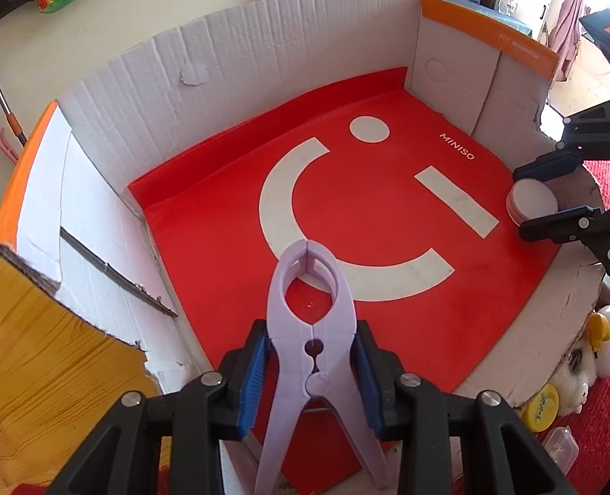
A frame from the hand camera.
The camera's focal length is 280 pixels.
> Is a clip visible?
Yes
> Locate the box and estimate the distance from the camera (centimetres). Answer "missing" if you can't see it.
(292, 44), 15.3 cm
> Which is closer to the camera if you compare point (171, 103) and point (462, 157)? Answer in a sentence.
I'd say point (171, 103).
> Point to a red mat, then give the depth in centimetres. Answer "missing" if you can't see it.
(373, 234), 15.8 cm
